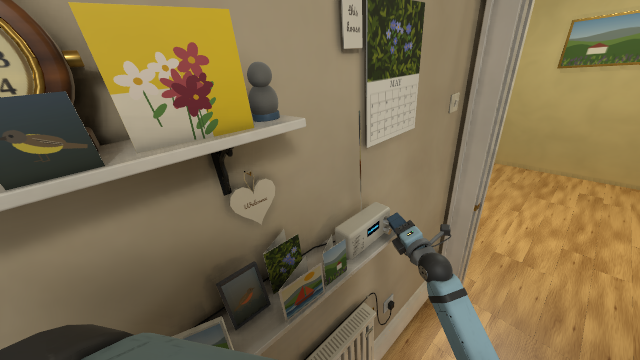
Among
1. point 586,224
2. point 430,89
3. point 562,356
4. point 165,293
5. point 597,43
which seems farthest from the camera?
point 597,43

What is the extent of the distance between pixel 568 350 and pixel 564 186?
2.44 m

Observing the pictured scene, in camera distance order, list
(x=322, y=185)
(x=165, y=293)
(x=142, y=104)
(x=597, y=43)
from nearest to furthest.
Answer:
(x=142, y=104), (x=165, y=293), (x=322, y=185), (x=597, y=43)

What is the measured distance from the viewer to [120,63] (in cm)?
24.9

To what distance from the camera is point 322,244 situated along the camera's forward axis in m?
0.73

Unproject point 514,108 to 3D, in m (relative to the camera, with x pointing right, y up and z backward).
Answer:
(2.770, 1.018, -3.288)

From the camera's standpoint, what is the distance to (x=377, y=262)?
3.466 feet

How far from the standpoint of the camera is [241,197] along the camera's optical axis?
49.4cm

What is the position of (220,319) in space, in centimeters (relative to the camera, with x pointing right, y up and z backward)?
(-18.1, -25.4, -42.0)

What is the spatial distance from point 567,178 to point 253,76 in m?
4.36

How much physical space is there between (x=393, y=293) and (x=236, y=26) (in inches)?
54.57

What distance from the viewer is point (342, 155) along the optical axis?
70.2 centimetres

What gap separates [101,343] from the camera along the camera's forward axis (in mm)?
114

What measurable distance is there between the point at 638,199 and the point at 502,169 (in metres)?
1.26

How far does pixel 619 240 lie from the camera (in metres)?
2.05

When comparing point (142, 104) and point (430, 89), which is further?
point (430, 89)

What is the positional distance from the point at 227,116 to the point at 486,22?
1249mm

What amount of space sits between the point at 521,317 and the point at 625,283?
915 mm

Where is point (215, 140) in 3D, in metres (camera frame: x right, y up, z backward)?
(-0.139, 0.053, -0.307)

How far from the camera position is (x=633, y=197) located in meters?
2.58

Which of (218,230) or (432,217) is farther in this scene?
(432,217)

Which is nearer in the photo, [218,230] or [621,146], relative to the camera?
[218,230]

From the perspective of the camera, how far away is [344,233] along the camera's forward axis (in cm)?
64.6
